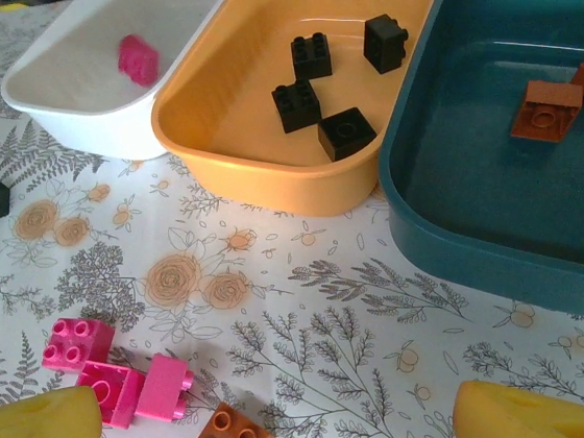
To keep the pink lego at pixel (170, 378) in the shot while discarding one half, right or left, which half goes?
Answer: Right.
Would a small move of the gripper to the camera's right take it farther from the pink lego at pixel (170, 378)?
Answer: Yes.
